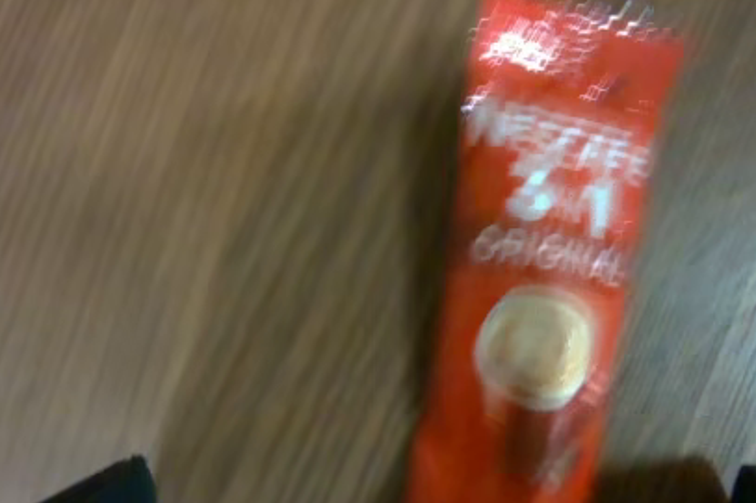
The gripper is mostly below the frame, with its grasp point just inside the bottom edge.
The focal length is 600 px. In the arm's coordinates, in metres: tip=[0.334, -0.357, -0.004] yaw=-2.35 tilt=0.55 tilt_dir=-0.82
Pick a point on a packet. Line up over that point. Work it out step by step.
Packet: at (571, 75)
Spot straight below the gripper: (439, 491)
Gap right in the image ≈ 0.019 m
Gap up in the image ≈ 0.064 m
Image right, in the arm's axes = (cos(yaw), sin(yaw)) = (cos(-2.35), sin(-2.35)) = (-0.703, -0.711)
Image up, in the arm's axes = (-sin(yaw), cos(yaw)) = (0.711, -0.703)
Move = gap right * image right + gap up * image up = 0.019 * (-0.703, -0.711) + 0.064 * (0.711, -0.703) = (0.032, -0.059) m
Target = tip + move = (0.334, -0.357) + (0.032, -0.059) = (0.366, -0.416) m
Length of the move = sqrt(0.032^2 + (-0.059)^2) = 0.067 m
Already lined up (within 0.02 m)? 0.067 >= 0.02, so no
